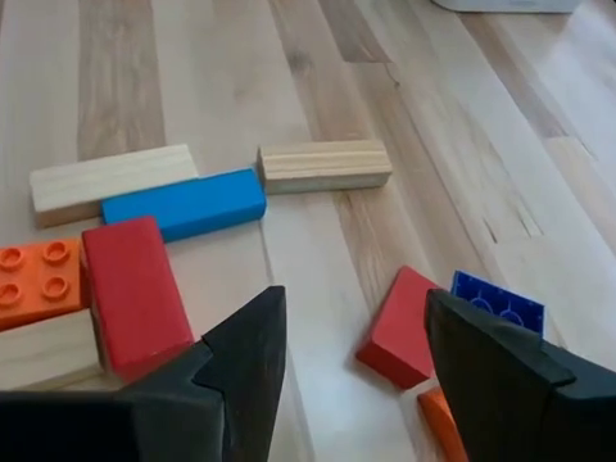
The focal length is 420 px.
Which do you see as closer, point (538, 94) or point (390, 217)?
point (390, 217)

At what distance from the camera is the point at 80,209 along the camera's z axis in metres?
0.200

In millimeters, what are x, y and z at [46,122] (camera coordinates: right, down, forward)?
(-144, -60, 233)

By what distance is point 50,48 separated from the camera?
0.862 ft

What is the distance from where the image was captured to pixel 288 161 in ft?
0.757

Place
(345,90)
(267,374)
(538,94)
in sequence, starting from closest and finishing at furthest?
(267,374)
(345,90)
(538,94)

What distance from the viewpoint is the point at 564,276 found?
0.243 metres

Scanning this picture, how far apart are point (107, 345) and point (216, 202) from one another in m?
0.084

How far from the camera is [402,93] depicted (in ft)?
0.997

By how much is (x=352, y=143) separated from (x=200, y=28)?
14.8cm

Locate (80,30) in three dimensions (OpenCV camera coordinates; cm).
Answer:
(-14.9, -13.2, 27.6)

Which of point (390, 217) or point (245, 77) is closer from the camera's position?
point (390, 217)

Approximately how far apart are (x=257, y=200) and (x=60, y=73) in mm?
152

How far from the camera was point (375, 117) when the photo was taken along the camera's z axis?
0.284 meters

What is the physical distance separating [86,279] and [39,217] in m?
0.042

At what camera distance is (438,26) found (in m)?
0.360

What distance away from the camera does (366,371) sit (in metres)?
0.193

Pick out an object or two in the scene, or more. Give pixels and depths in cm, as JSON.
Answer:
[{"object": "red block", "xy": [134, 295], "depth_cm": 16.3}, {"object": "blue bar", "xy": [181, 204], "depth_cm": 20.5}]
